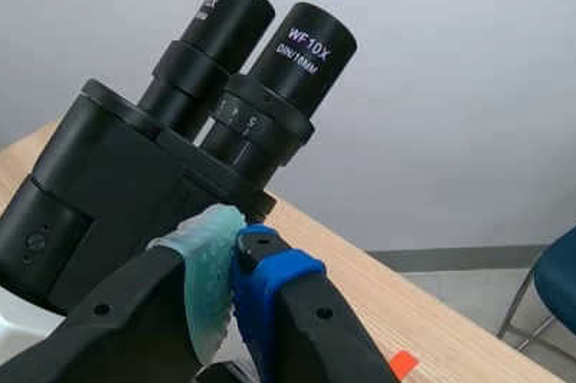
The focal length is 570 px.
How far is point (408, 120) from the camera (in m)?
1.135
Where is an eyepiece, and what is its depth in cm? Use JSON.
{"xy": [264, 113], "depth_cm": 18.9}
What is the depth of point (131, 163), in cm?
18.3
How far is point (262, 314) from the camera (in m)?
0.102
